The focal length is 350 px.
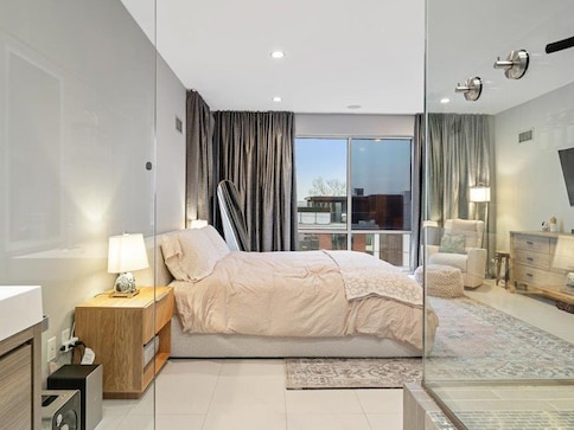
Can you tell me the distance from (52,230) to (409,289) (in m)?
2.35

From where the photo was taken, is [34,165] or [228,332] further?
[228,332]

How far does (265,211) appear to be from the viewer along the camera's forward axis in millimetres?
5356

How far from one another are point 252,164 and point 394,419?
159 inches

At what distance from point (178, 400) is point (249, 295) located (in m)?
0.83

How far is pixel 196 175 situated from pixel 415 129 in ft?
11.4

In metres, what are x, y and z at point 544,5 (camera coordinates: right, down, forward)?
(0.74, -0.60, 1.01)

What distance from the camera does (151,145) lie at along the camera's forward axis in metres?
2.17

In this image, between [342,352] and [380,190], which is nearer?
[342,352]

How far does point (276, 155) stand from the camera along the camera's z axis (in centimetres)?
538

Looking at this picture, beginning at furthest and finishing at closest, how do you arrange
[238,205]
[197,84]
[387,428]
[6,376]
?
[238,205], [197,84], [387,428], [6,376]

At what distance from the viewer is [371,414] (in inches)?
82.1

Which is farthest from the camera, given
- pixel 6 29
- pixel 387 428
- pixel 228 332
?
pixel 228 332

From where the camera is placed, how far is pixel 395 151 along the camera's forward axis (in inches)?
226

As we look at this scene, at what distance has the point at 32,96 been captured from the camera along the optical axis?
1.47 meters

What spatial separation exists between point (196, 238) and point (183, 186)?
1306mm

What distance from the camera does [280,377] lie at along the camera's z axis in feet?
8.20

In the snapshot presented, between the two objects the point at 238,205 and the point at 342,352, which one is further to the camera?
the point at 238,205

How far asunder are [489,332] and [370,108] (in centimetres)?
440

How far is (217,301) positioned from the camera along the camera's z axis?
2700 mm

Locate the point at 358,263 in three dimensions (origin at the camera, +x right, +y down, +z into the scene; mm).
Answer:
(682, 461, 3381)

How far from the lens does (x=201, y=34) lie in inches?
113

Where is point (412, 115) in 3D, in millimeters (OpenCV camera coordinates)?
(1970, -1573, 5565)
